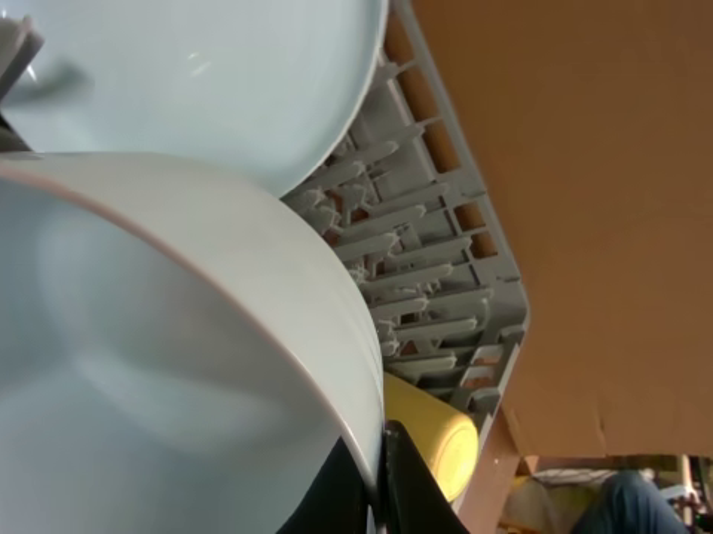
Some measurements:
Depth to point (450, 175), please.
Roughly 457 millimetres.

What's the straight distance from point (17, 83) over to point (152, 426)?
That's roughly 173 millimetres.

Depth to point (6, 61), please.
Estimated at 186 millimetres.

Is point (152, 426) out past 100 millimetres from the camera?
yes

